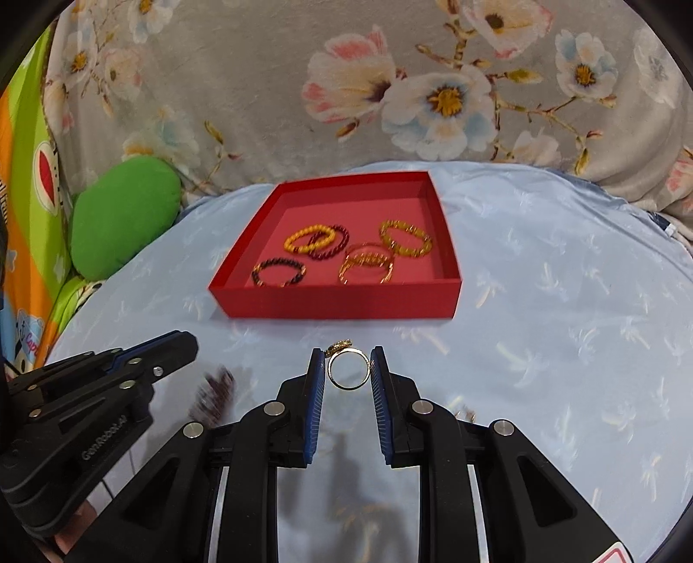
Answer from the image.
- depth margin the point at x=481, y=385 over the point at x=302, y=497: 38 mm
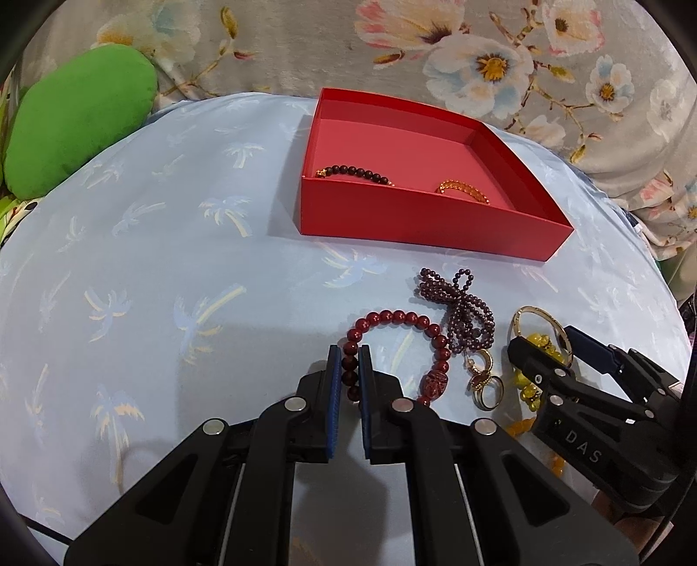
- depth margin the point at x=241, y=150 over the point at x=476, y=362: 96 mm
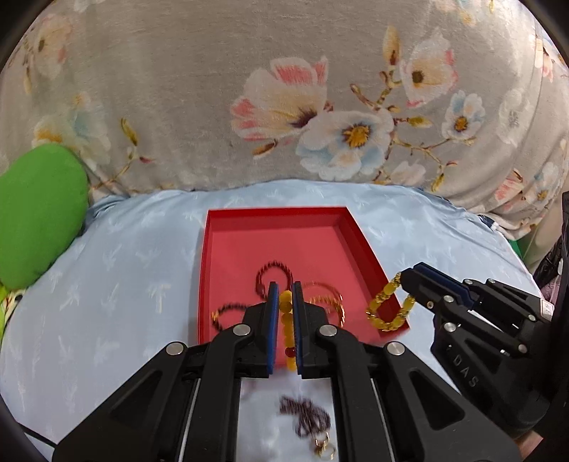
- depth margin the point at x=162, y=315 over the point at x=268, y=388: 44 mm
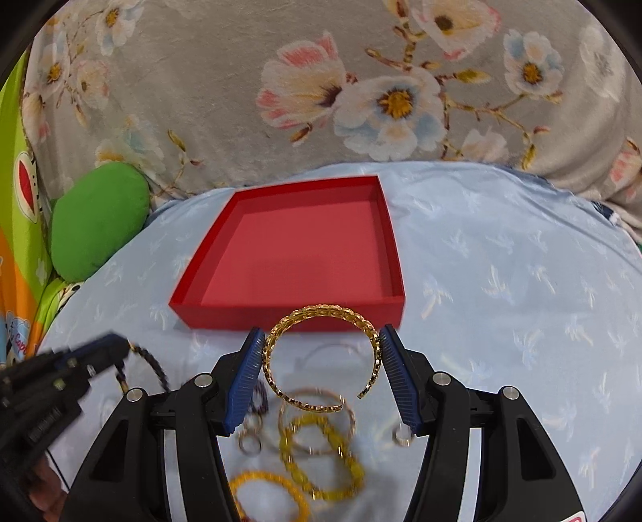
- depth margin the point at x=340, y=138 over the point at x=506, y=199: 128 mm
